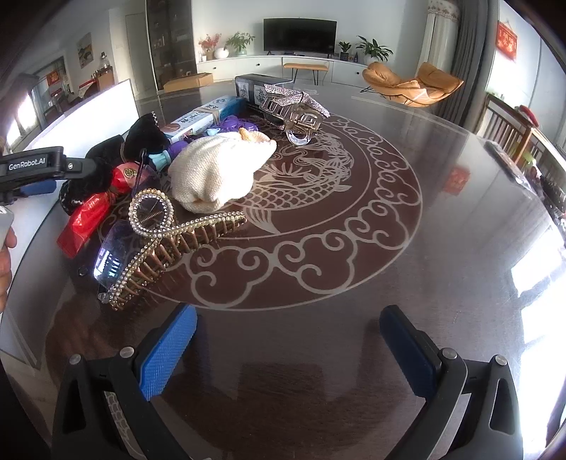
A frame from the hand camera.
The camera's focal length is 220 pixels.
What distance separates the beaded hair clip at (170,244) from the camera (inches)? Leave out the unit.
Answer: 4.4
Give the depth of the spot at (319,232) relative to the camera. In inches, please. Leave out the unit.
Answer: 5.6
From this vantage point, how far off is the spot at (129,148) (inches)? Leave out the unit.
Answer: 6.4
Check: the spot at (235,410) nearer than 2 inches to camera? True or false?
Answer: false
Which object has the greater depth, the spot at (152,340) or the spot at (279,264)?
Answer: spot at (279,264)
Depth to the spot at (449,235), please. In inches, please. Leave out the unit.
Answer: 5.8
Is the camera more than 18 inches away from the spot at (392,173)? True or false?
Answer: false
